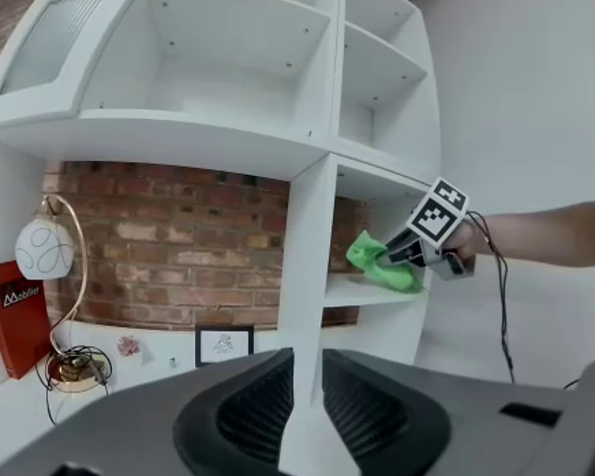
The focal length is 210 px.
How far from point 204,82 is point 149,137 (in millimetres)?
306

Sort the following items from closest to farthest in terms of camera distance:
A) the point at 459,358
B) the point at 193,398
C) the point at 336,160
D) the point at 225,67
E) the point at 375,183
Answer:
the point at 193,398, the point at 336,160, the point at 375,183, the point at 225,67, the point at 459,358

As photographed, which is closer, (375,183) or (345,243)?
(375,183)

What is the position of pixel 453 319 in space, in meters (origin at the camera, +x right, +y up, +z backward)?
(0.578, -0.301, -0.613)

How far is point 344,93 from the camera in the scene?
576 mm

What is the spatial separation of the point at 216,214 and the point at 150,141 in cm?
27.6

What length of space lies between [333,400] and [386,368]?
0.138 feet

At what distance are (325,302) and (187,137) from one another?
1.193 feet

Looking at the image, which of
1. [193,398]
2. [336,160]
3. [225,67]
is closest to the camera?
[193,398]

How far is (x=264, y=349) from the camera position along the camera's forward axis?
1.753ft

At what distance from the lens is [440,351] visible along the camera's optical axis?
0.638m

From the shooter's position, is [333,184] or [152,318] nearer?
[333,184]

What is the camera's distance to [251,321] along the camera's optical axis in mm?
609

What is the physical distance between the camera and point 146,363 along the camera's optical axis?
1.366 feet

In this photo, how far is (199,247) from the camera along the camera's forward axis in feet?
1.821

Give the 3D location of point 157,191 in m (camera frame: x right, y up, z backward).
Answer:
(-0.389, 0.132, -0.511)

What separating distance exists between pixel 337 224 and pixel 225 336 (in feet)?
1.581

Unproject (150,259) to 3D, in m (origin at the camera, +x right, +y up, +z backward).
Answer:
(-0.414, -0.058, -0.514)

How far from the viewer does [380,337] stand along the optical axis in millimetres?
541

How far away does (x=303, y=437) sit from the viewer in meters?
0.374

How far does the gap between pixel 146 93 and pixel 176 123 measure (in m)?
0.332

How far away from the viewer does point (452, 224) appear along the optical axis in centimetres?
25.5

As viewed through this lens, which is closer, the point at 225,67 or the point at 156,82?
the point at 156,82
